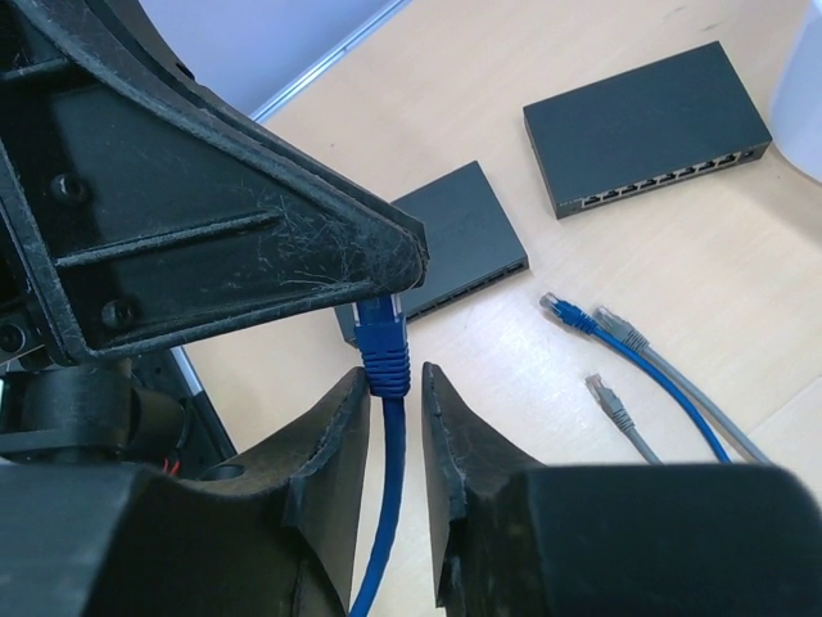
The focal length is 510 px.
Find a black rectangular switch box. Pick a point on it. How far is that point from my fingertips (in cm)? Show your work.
Where the fingertips would meet: at (395, 378), depth ≈ 14.9 cm
Black rectangular switch box: at (677, 118), depth ≈ 38.2 cm
Forward = object depth − fingertip depth = 38.2 − 14.9 = 23.3 cm
Right of the fingertips ≈ 20.6 cm
Down from the fingertips ≈ -16.6 cm
Distance = √(forward² + right² + down²) = √(23.3² + 20.6² + (-16.6)²) = 35.3 cm
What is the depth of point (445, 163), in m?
0.455
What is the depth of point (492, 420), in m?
0.373
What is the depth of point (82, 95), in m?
0.104
